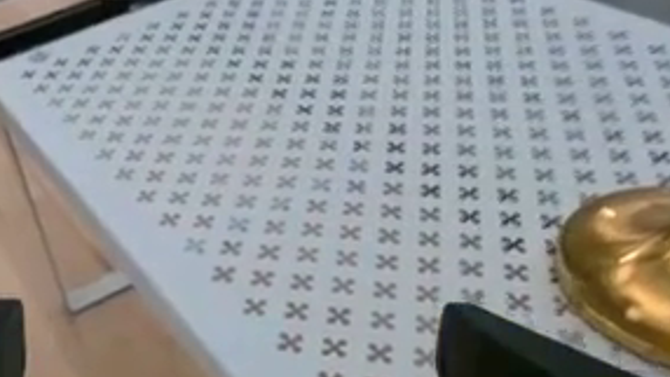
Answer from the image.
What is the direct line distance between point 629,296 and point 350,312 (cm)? 6.5 centimetres
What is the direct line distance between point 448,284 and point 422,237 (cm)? 1.9 centimetres
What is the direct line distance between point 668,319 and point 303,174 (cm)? 11.1 centimetres
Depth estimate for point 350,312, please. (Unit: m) 0.205 metres
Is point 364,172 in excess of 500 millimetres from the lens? no
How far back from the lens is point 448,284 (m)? 0.214 metres
